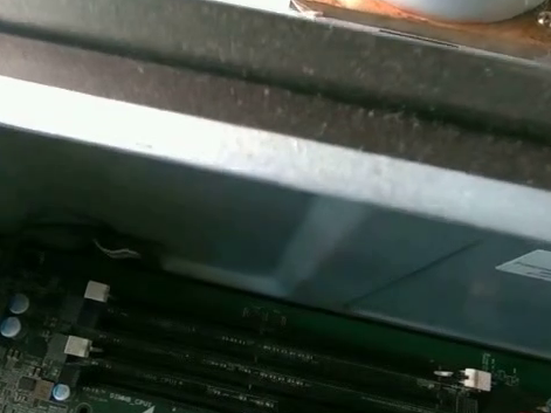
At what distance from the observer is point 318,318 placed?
0.612 ft

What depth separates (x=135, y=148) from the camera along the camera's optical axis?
4.5 cm

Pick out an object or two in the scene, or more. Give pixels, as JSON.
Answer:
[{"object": "case wall", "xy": [218, 194]}]

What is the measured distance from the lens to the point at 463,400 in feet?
0.56

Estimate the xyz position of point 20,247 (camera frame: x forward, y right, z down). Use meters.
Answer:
(0.184, -0.106, 0.017)

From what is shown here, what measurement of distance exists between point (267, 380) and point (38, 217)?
0.337 ft

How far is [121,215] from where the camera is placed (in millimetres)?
128

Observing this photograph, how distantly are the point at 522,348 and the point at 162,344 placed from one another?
0.14 m

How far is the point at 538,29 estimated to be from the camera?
0.26 metres

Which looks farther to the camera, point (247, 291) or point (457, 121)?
point (247, 291)

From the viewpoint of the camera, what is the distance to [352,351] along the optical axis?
18.4 cm

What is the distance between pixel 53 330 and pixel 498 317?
0.521 feet

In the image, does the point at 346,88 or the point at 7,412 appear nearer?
the point at 346,88

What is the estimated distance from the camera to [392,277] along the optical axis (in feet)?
0.41

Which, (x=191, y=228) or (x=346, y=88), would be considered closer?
(x=346, y=88)

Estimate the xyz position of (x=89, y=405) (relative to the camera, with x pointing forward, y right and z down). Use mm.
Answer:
(169, -70, 75)

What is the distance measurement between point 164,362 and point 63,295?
4.9 cm

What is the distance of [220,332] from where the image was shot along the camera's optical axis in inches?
7.12
